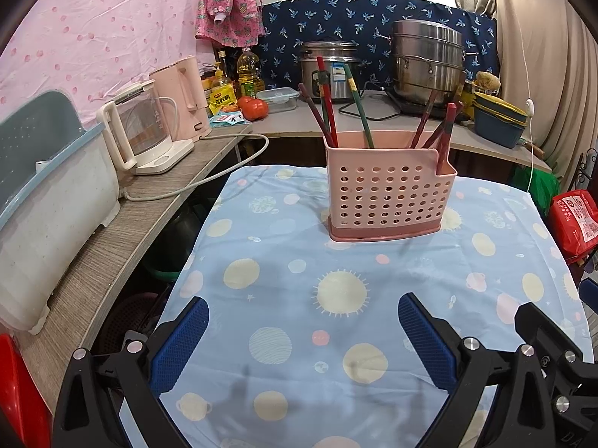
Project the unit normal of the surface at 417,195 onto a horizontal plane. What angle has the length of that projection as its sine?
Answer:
roughly 89 deg
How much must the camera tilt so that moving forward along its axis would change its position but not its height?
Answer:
roughly 42 deg
